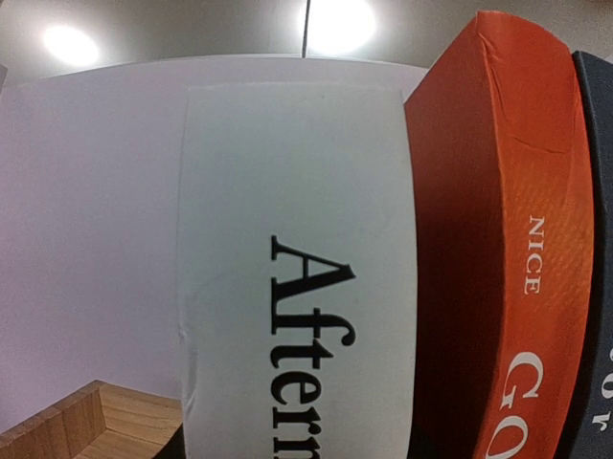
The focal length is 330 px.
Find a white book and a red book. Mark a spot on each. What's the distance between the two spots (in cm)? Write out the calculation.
White book: pixel (297, 273), depth ≈ 6.4 cm
Red book: pixel (501, 153), depth ≈ 6.6 cm
Gap across the image ≈ 5.5 cm
Depth gap = 6.6 - 6.4 = 0.2 cm
Distance = √(gap across the image² + depth gap²) = √(5.5² + 0.2²) = 5.5 cm
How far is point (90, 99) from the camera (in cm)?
46.9
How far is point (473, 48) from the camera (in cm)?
7.0
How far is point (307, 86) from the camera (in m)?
0.068
